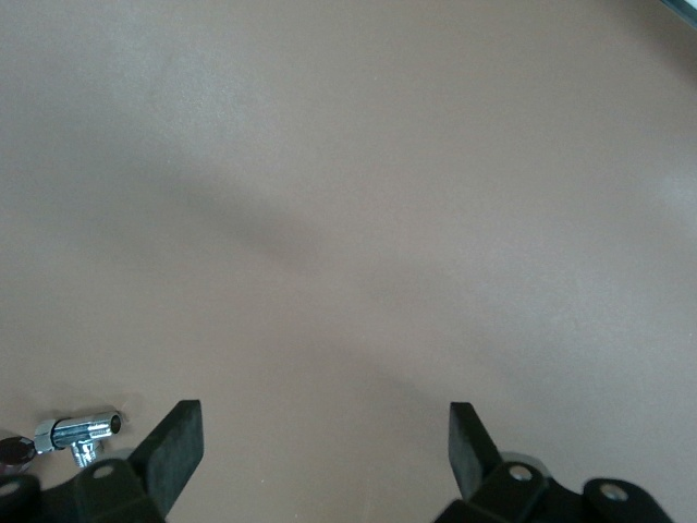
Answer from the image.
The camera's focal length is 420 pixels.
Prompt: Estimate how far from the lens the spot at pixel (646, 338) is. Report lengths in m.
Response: 0.332 metres

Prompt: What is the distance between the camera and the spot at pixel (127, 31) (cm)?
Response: 29.7 centimetres

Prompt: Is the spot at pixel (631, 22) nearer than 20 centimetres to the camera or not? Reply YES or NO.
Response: NO

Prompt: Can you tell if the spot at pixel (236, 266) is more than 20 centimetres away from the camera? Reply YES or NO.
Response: YES

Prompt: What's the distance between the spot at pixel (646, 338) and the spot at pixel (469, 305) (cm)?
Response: 14.5 centimetres

